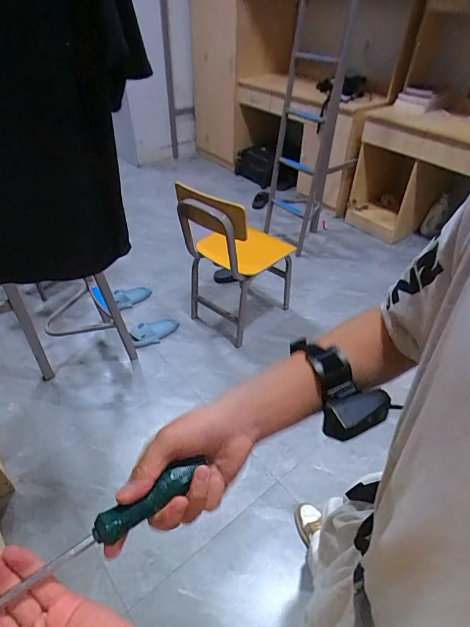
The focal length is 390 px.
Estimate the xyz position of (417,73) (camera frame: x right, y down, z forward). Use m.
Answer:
(1.020, -1.343, 2.183)

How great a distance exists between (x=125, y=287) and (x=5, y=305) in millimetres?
677

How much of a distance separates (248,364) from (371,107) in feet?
5.64

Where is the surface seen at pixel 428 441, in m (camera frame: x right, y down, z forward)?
(0.139, 0.092, 0.282)

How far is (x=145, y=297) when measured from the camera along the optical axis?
81.85 inches

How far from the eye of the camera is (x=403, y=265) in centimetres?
225.4

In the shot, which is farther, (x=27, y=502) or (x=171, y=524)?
(x=27, y=502)

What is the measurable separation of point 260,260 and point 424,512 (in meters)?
1.36

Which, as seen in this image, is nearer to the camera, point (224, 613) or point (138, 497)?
point (138, 497)

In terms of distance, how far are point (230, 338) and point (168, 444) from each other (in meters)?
1.54

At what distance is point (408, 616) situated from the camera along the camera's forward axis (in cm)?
28.9

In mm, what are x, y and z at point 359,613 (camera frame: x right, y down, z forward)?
(128, 309, 403)

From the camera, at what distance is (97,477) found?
140.2cm

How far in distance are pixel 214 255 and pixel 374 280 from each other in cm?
98.8

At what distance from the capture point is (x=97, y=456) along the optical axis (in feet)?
4.75

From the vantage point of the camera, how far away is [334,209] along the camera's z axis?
2.52m

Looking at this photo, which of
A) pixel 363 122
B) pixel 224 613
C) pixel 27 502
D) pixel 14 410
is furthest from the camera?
pixel 363 122

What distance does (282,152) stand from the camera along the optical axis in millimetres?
2265

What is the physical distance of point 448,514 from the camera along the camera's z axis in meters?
0.24

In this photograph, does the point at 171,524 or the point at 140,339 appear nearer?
the point at 171,524

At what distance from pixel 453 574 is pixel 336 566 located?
339 millimetres

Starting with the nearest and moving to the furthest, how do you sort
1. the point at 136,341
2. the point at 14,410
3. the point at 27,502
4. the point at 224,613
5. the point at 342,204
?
the point at 224,613, the point at 27,502, the point at 14,410, the point at 136,341, the point at 342,204

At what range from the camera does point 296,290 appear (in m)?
2.09
